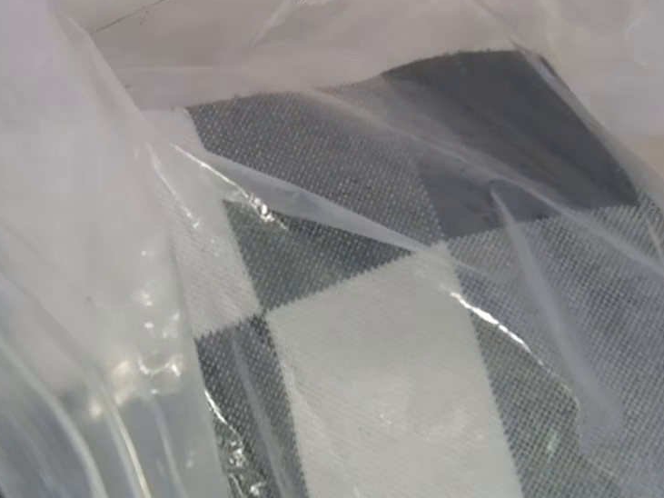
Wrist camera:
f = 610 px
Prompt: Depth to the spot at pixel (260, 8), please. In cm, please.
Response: About 36.1 centimeters from the camera.

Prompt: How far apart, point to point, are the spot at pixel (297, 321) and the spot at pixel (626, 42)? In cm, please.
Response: 28.3 centimeters or so.

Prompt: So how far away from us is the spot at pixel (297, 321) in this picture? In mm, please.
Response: Somewhere near 180 millimeters.

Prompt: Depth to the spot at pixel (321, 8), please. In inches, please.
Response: Around 14.3 inches.

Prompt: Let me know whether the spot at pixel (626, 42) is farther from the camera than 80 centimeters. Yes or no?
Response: no

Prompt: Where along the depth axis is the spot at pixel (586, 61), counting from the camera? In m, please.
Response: I'd say 0.365 meters.

